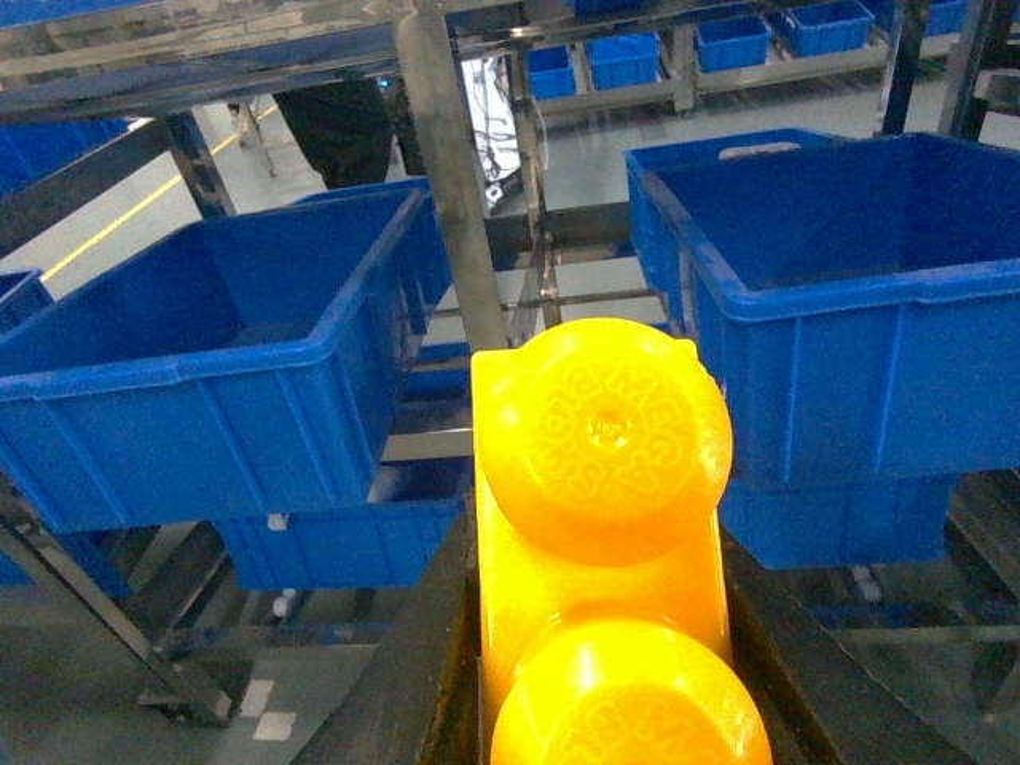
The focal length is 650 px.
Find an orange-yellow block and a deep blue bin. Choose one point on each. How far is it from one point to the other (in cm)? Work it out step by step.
Orange-yellow block: pixel (603, 439), depth ≈ 6.7 cm
Deep blue bin: pixel (220, 378), depth ≈ 50.1 cm
Gap in the image plane ≈ 24.2 cm
Depth gap = 50.1 - 6.7 = 43.4 cm
Straight-line distance = √(gap in the image plane² + depth gap²) = √(24.2² + 43.4²) = 49.7 cm
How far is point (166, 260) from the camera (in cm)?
83.3
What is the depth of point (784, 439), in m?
0.481
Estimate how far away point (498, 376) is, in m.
0.075
